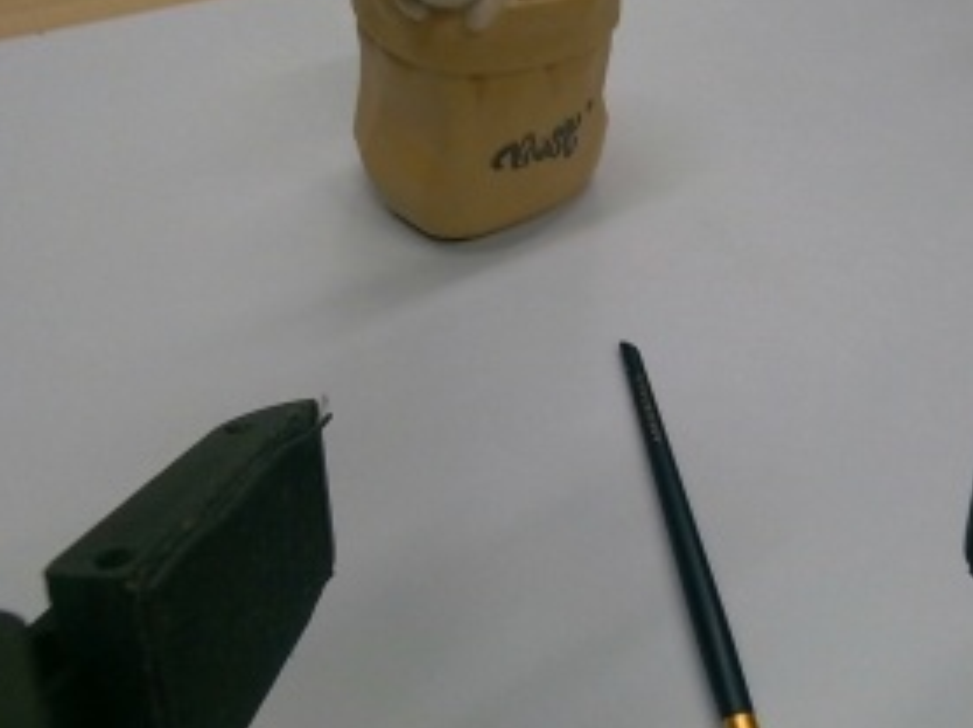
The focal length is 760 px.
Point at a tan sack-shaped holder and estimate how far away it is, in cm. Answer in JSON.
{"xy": [477, 106], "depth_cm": 21.0}
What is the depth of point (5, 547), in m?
0.174
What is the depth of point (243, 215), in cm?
24.8
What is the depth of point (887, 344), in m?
0.238
